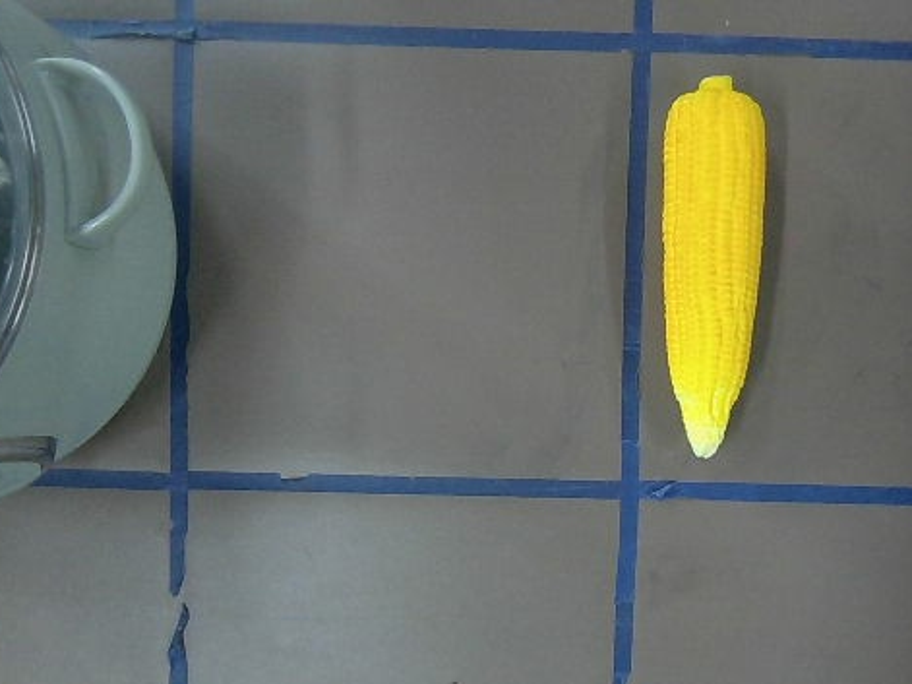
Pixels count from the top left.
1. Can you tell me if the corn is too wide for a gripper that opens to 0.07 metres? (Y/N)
N
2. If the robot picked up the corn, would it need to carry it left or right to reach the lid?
Left
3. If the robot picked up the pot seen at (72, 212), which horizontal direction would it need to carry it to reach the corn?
Right
